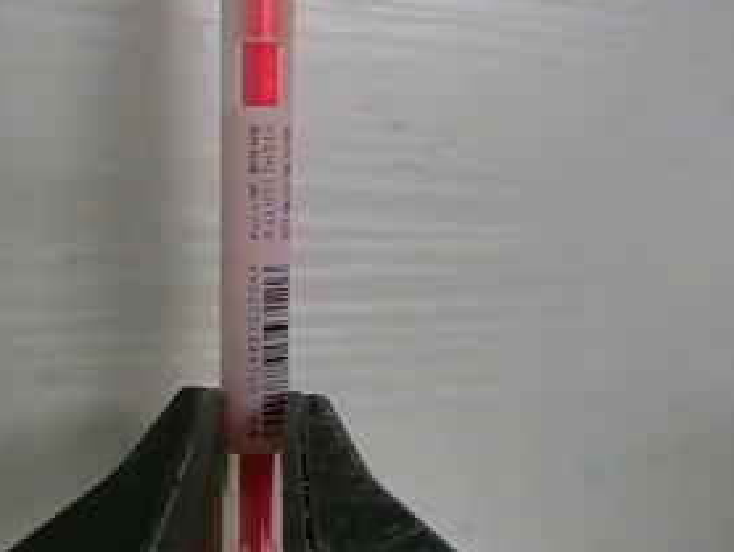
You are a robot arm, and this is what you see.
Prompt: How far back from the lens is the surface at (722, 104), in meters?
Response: About 0.213 meters

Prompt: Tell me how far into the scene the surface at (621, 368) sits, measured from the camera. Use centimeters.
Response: About 20.9 centimeters

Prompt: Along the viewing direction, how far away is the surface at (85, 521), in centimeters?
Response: About 9.3 centimeters

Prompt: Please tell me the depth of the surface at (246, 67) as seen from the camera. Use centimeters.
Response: About 13.9 centimeters

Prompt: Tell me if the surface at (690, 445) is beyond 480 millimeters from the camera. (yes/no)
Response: No

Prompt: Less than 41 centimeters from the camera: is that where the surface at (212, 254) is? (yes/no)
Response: Yes

